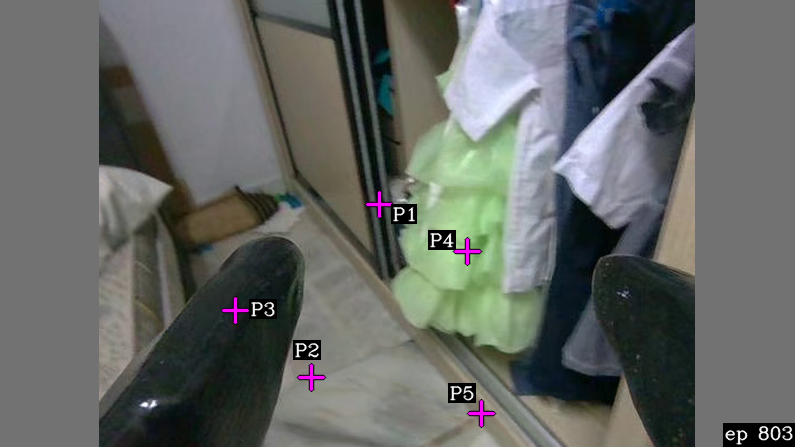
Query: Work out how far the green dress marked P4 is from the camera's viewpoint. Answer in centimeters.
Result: 75.2
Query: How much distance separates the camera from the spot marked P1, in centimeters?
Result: 112.0
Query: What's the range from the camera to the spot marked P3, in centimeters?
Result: 7.0
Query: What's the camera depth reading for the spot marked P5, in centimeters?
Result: 91.3
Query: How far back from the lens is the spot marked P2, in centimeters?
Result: 106.7
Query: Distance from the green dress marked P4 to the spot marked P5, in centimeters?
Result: 38.4
